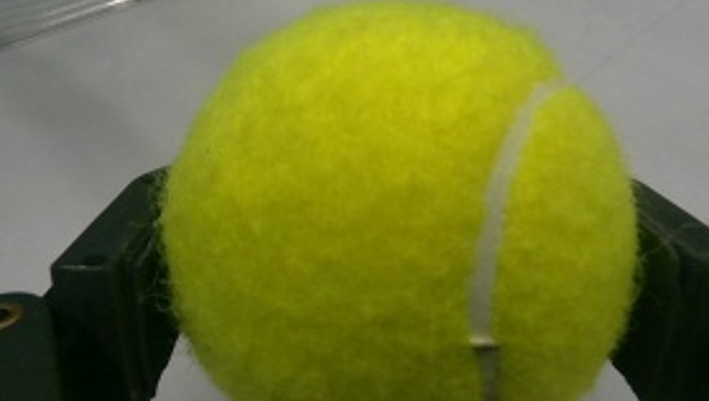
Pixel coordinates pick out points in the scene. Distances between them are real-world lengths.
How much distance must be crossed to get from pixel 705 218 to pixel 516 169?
6.84 inches

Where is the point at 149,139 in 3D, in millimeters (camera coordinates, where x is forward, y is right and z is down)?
(204, -77, -23)

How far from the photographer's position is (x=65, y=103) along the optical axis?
0.216 metres

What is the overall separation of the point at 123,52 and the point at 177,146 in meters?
0.077

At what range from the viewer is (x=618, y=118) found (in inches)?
8.97

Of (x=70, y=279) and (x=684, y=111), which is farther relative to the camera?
(x=684, y=111)

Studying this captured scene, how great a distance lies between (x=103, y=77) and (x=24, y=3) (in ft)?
0.210

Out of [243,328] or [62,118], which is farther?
[62,118]

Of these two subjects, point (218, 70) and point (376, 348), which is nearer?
point (376, 348)

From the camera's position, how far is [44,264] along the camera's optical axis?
0.521 feet

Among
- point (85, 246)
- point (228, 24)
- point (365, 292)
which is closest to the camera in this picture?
point (365, 292)

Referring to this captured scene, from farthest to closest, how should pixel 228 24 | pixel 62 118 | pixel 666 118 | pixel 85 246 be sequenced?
pixel 228 24 > pixel 666 118 > pixel 62 118 > pixel 85 246

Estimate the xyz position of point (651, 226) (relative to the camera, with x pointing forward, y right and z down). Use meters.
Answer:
(0.076, 0.040, 0.003)

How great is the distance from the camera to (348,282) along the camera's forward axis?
0.047 metres

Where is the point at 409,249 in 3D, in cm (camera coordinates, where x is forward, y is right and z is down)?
(4.6, 0.4, 0.4)

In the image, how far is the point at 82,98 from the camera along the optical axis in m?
0.220

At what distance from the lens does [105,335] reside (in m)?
0.067

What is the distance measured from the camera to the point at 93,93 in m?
0.222

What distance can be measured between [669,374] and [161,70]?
8.74 inches

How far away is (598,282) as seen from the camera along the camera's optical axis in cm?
5.2

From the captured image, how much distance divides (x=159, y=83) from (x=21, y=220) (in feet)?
0.282

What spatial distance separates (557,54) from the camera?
0.868ft

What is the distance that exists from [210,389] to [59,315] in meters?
0.075
